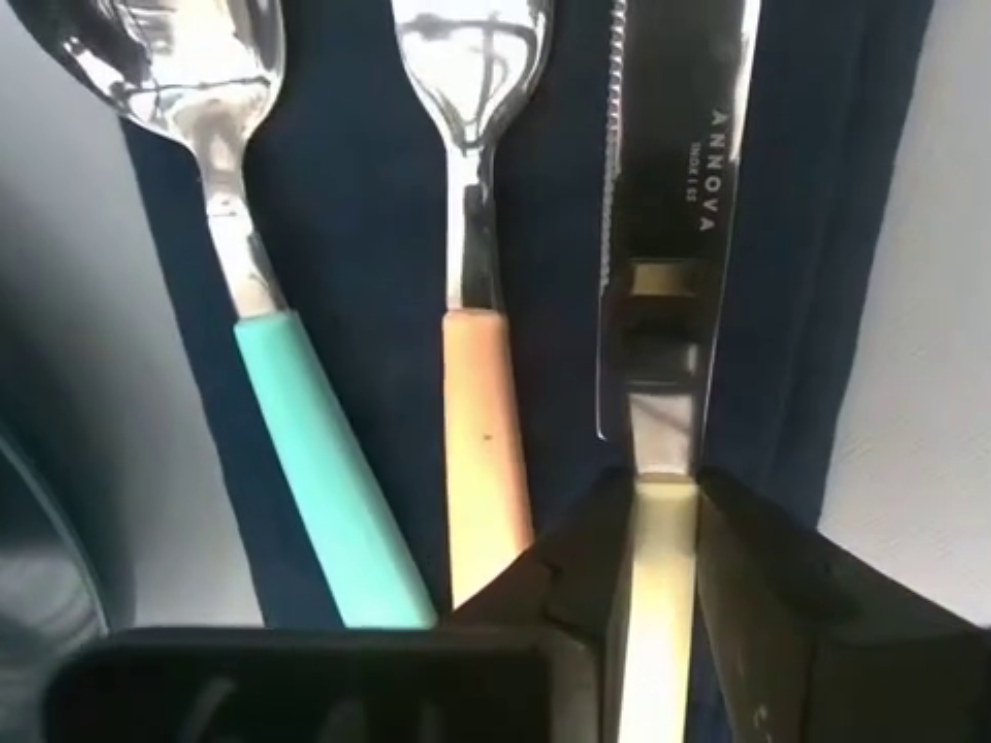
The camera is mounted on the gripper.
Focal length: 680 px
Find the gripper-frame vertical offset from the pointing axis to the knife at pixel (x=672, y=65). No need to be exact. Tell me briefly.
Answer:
Jog 6 cm up.
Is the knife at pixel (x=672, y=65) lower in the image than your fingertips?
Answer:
No.
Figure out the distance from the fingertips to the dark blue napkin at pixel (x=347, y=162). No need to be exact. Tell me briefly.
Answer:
My estimate: 7 cm.
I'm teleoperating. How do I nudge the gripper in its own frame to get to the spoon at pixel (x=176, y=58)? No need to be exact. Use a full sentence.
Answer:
Move the gripper 7 cm to the left, 6 cm up and 1 cm forward.
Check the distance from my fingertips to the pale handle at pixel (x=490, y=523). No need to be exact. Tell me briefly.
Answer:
My estimate: 3 cm.
